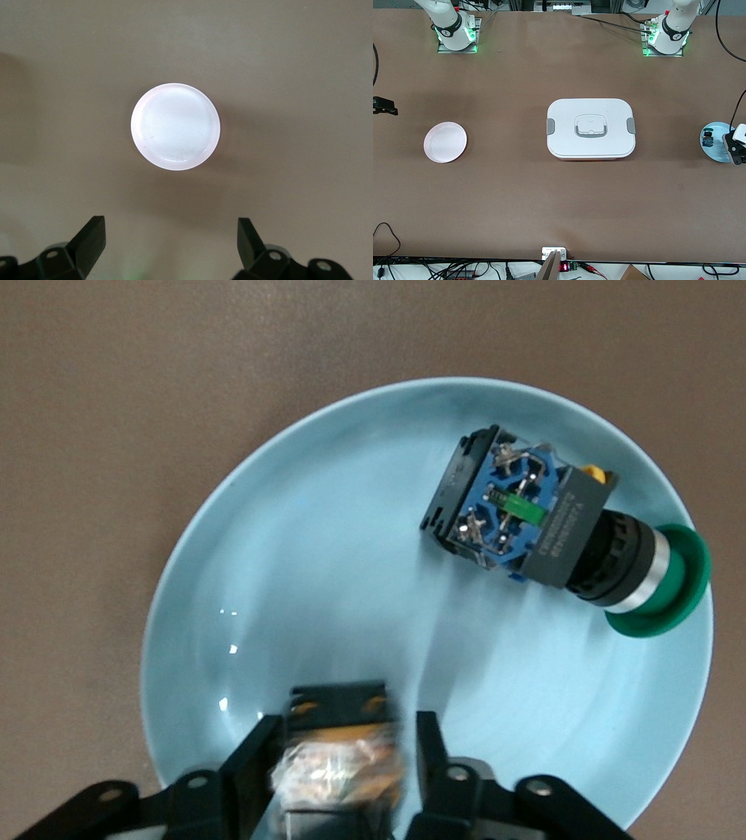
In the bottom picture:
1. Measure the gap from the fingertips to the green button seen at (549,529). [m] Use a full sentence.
Right now, the green button seen at (549,529) is 0.101 m from the gripper tips.
